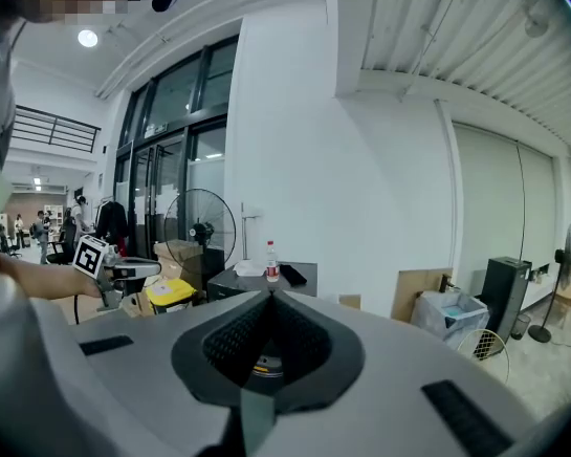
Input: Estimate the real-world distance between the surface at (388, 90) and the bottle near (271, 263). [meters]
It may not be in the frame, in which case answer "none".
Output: 1.85 m.
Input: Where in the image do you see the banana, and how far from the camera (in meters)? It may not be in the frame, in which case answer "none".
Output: none
